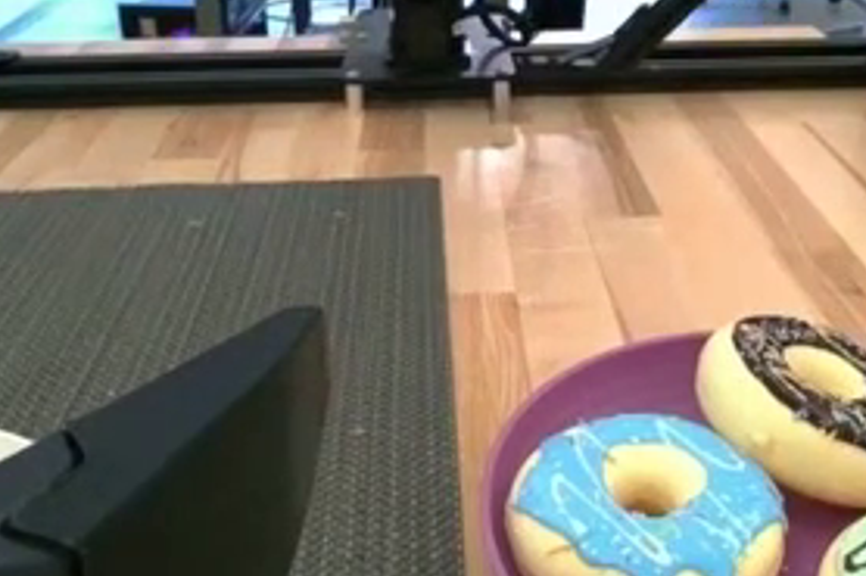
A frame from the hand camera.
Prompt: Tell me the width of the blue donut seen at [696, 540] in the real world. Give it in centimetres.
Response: Around 6.3 centimetres, I'd say.

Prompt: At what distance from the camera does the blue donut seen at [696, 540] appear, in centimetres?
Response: Depth: 28.1 centimetres.

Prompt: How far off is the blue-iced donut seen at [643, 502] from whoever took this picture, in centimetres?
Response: The blue-iced donut seen at [643, 502] sits about 30.2 centimetres away.

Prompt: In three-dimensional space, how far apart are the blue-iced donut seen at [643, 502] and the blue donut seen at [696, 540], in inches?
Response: Best guess: 1.0 inches.

